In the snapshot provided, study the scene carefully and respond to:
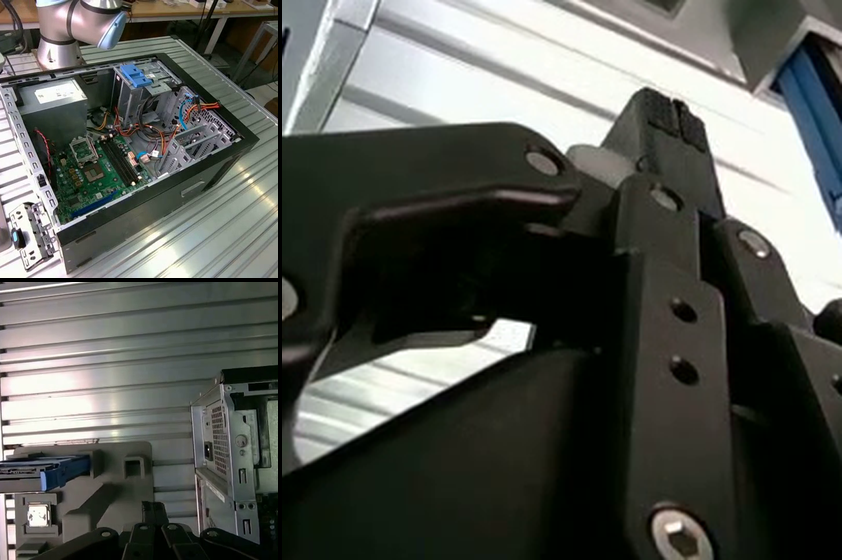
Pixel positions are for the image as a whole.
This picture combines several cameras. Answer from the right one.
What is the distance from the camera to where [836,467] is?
0.082 metres

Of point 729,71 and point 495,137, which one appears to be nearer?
point 495,137

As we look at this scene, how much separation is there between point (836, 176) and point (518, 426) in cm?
19.3

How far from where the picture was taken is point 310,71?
168mm

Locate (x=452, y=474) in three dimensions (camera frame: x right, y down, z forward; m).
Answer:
(-0.009, 0.017, 0.073)

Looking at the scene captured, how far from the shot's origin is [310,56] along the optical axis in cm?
16.1

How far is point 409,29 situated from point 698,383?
0.289m

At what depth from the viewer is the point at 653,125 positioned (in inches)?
5.88

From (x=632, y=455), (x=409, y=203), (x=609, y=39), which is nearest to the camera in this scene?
(x=632, y=455)

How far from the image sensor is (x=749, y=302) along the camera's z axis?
111 millimetres

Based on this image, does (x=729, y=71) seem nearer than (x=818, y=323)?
No

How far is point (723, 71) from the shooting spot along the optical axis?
1.152 ft

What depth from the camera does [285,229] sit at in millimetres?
81

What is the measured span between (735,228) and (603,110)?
246 millimetres

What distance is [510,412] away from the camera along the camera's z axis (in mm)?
82

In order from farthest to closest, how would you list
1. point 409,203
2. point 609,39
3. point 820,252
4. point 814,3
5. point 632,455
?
point 820,252
point 609,39
point 814,3
point 409,203
point 632,455

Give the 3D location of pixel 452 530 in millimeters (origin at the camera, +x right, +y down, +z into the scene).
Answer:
(-9, 20, 68)

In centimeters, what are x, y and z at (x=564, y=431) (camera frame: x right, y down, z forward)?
(0.0, 1.5, 8.3)

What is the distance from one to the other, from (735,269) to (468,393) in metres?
0.051

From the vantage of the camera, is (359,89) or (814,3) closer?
(814,3)

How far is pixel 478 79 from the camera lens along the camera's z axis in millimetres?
354

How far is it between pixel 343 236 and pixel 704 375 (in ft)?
0.132
